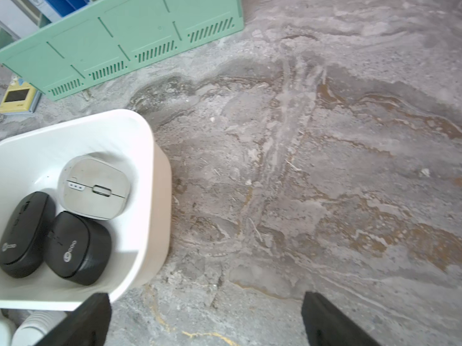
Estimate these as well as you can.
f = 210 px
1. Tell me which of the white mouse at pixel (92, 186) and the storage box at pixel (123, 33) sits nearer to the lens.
the white mouse
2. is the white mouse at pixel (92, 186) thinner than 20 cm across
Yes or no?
yes
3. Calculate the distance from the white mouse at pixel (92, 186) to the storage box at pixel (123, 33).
18.5 cm
